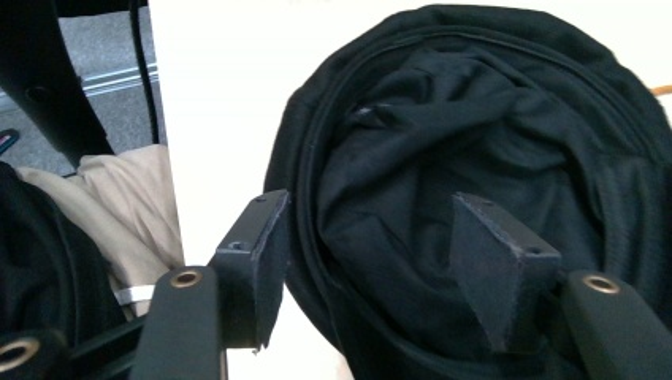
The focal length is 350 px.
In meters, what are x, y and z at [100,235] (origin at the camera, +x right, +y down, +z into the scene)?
(-0.192, 0.037, 0.279)

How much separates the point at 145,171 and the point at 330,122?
22.5 centimetres

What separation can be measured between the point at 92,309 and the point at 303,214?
0.177 metres

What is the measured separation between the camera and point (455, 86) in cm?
20.1

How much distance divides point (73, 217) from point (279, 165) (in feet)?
0.682

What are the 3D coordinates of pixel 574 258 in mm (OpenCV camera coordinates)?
(126, 37, 181)

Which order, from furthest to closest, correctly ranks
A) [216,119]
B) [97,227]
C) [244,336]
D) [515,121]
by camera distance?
[97,227], [216,119], [515,121], [244,336]

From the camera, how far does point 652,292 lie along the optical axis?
0.167 m

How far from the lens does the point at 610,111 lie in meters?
0.200

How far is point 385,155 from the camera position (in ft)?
0.562

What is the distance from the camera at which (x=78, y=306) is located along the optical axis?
222 millimetres

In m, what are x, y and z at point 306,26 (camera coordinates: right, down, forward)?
(-0.024, -0.139, 0.291)

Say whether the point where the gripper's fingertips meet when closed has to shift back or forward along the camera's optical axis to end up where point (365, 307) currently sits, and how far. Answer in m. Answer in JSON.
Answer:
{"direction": "forward", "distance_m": 0.041}

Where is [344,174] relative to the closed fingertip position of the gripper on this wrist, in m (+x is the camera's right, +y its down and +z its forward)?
(-0.004, -0.014, 0.057)

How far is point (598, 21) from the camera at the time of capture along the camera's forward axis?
0.288 m

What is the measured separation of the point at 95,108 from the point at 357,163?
1110 mm

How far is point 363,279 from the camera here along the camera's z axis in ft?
0.516

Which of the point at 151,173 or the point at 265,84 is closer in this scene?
the point at 265,84

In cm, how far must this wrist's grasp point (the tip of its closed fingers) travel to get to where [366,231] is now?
5.0

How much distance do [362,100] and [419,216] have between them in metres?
0.075

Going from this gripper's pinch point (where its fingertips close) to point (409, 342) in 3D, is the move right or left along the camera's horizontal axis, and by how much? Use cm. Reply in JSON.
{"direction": "right", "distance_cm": 2.3}

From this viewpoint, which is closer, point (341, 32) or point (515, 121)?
point (515, 121)

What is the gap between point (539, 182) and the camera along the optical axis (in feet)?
0.639

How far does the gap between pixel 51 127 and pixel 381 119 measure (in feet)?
1.339

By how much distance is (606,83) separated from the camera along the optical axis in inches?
8.18

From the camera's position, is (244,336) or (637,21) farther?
(637,21)

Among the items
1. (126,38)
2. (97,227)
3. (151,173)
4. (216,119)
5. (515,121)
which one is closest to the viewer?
(515,121)
